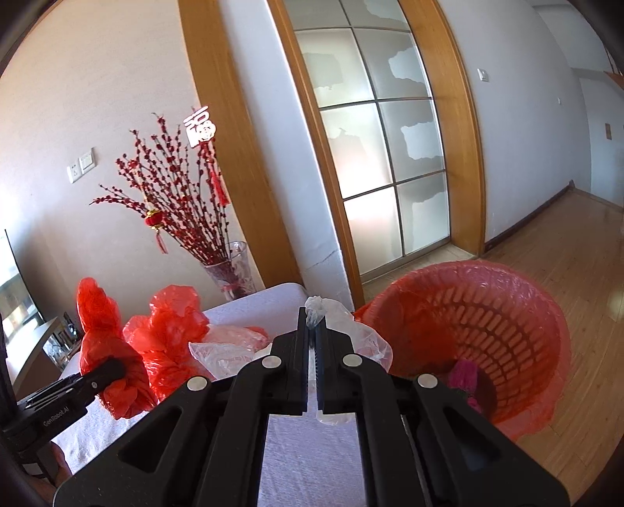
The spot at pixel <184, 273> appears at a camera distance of 0.908 m.
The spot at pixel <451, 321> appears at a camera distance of 0.365 m.
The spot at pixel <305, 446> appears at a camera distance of 0.174 m.
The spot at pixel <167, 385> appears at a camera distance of 0.201 m.
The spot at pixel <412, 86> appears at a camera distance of 1.132 m.
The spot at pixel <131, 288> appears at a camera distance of 0.855 m.
